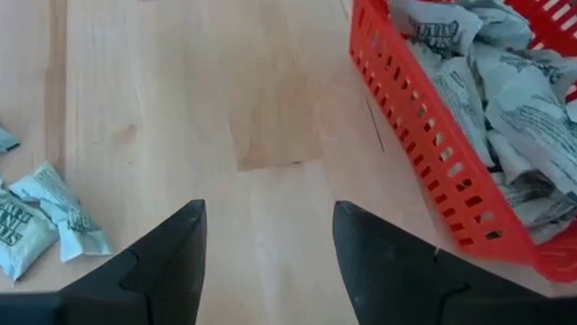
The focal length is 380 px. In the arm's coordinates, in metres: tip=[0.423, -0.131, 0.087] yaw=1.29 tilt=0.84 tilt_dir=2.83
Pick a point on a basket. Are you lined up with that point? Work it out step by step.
Basket: pixel (465, 113)
Going straight down, the gripper lands at: (254, 267)
Gap right in the picture ≈ 0.092 m
Gap up in the picture ≈ 0.058 m
Picture right, in the arm's axes = (cos(yaw), sin(yaw)) = (cos(1.29), sin(1.29)) = (0.277, 0.961)
Picture up, in the arm's axes = (-sin(yaw), cos(yaw)) = (-0.961, 0.277)
Move = gap right × picture right + gap up × picture up = 0.092 × (0.277, 0.961) + 0.058 × (-0.961, 0.277) = (-0.030, 0.104) m
Goal = tip + move = (0.423, -0.131) + (-0.030, 0.104) = (0.393, -0.027) m
Distance to move = √((-0.030)² + 0.104²) = 0.108 m
Lined up (within 0.02 m)? 0.108 ≥ 0.02, so no
